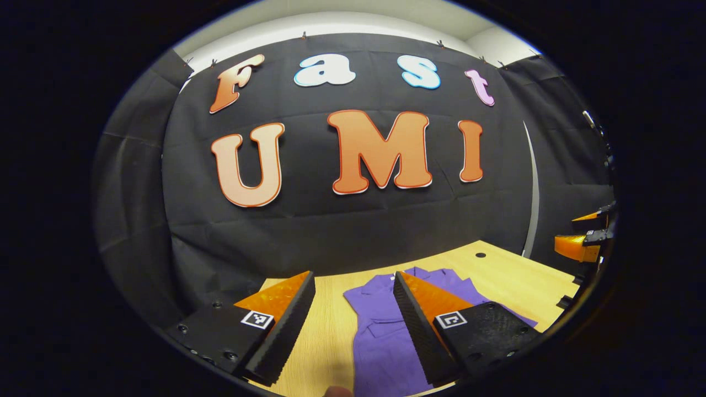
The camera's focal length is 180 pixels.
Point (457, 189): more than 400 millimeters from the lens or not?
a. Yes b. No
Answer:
a
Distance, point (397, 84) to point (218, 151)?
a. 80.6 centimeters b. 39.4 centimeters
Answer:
a
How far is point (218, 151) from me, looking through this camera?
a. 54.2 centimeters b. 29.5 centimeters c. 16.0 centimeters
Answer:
a
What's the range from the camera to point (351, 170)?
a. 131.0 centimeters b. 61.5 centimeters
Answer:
b
